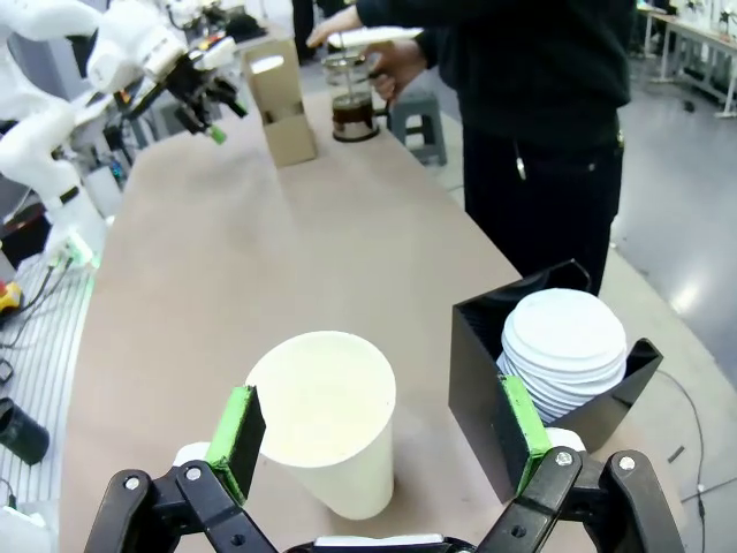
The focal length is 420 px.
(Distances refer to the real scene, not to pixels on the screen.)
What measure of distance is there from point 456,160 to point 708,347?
182.0cm

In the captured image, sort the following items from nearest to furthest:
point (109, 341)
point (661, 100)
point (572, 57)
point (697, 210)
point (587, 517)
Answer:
point (587, 517)
point (572, 57)
point (109, 341)
point (697, 210)
point (661, 100)

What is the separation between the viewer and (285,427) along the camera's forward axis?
0.26 meters

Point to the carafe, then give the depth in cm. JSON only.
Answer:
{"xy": [351, 97], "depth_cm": 75.8}

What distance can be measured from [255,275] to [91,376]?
10.52 inches

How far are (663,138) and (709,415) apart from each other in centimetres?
236.0

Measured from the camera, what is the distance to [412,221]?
596mm

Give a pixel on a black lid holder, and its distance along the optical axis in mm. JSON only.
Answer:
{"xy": [478, 347], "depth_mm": 259}

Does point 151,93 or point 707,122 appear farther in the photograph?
point 707,122

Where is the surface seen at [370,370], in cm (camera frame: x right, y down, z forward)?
(0.1, 4.9, 24.7)

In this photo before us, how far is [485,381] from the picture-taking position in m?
0.27

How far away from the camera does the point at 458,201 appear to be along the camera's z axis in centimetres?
218.0

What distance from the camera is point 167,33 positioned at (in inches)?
22.32

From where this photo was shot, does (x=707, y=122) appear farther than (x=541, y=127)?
Yes

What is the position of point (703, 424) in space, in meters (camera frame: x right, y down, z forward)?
(1.167, 0.475, 1.071)

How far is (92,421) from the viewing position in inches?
16.20

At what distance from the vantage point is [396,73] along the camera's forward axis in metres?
0.72

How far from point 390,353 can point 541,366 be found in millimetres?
210

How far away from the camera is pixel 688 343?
4.253 feet

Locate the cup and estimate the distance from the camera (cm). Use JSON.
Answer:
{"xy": [328, 421], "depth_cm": 27.7}
